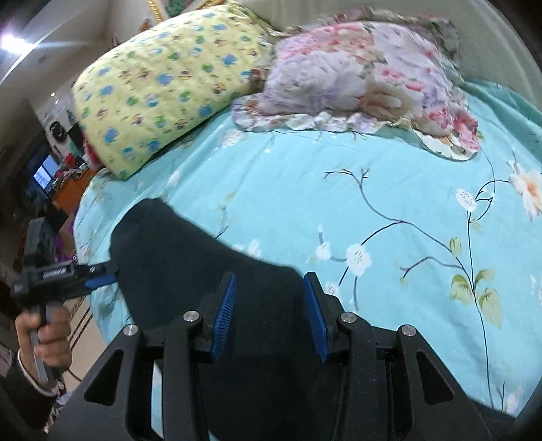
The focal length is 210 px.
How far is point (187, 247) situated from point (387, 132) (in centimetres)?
31.2

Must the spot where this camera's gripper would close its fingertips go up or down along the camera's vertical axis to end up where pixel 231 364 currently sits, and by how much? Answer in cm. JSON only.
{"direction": "down", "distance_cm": 7.0}

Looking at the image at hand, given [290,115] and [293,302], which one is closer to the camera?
[293,302]

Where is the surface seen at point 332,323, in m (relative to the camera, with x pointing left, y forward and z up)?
(-0.026, 0.075, -0.040)

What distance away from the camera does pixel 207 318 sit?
3.02 inches

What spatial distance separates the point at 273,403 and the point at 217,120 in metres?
0.50

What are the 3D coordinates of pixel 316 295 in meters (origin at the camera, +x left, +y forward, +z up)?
(-0.023, 0.094, -0.035)

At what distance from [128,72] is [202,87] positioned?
194mm

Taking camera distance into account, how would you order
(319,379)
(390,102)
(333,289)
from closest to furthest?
(319,379) → (333,289) → (390,102)

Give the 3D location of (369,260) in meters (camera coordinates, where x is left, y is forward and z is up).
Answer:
(-0.093, 0.176, -0.035)

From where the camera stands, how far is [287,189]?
26.2 centimetres

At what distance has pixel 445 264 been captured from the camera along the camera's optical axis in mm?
140

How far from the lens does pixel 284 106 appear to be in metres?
0.35

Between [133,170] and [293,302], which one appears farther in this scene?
[133,170]

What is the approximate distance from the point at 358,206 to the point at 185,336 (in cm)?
20.6

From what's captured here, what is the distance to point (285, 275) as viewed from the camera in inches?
6.56

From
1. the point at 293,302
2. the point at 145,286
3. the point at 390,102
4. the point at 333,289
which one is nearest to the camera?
the point at 293,302

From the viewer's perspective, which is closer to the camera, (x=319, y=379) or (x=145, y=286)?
(x=319, y=379)

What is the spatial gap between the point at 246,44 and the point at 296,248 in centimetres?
49.1

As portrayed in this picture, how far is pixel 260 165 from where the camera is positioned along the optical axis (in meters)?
0.31

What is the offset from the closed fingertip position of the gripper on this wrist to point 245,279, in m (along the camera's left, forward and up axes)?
(0.022, 0.044, -0.011)

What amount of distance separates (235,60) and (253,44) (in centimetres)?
7.5

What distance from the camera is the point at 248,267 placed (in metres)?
0.18

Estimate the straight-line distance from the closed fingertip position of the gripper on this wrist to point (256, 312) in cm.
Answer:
4.0

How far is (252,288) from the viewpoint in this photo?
0.17 m

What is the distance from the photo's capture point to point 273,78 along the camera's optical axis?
351 mm

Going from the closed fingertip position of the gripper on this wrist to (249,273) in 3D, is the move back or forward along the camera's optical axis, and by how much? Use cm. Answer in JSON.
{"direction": "forward", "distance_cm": 4.7}
